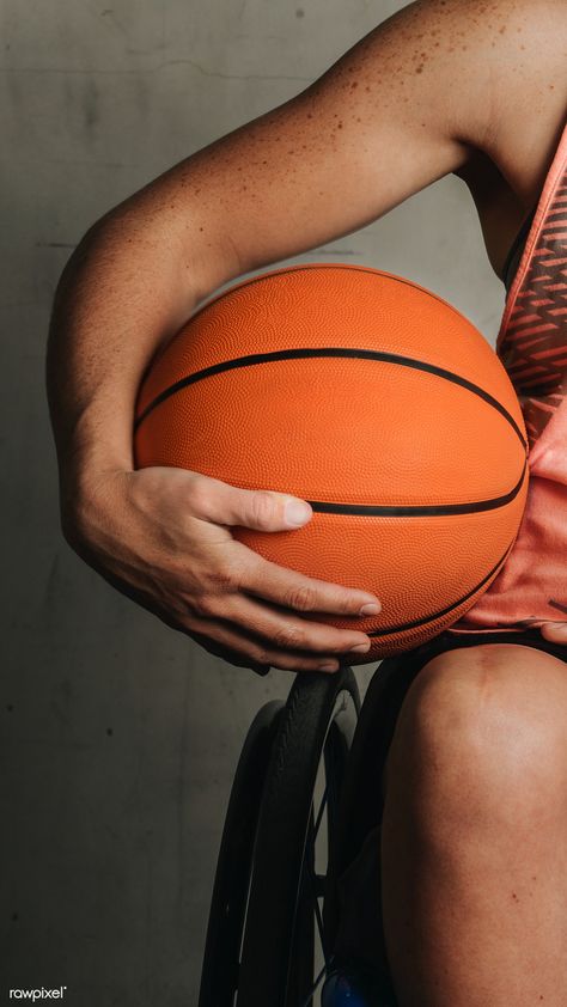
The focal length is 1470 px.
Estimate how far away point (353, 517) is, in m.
0.866
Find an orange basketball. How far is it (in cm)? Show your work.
Pixel: (351, 437)
Endpoints: (203, 307), (501, 566)
Apparent span = √((501 − 203)² + (566 − 307)²) = 395 px
Actual span ≈ 23.8 cm
Depth = focal length × actual span / apparent span = 1470 × 23.8 / 395 = 88.6 cm
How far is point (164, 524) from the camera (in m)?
0.886
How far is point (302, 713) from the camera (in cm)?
96.6
